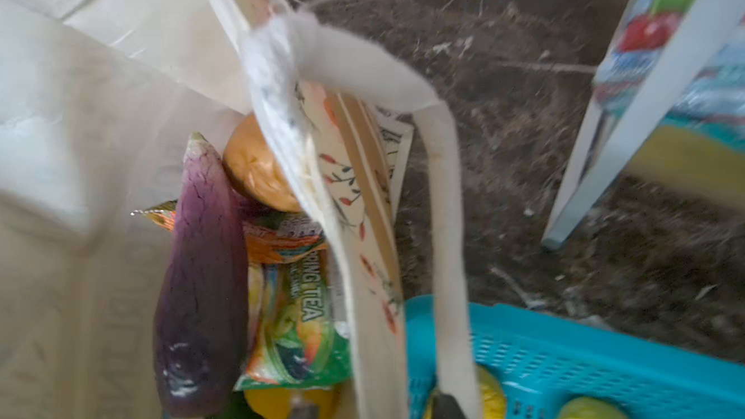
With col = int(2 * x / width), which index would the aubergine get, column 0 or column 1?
column 0
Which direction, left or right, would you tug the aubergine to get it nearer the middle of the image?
right
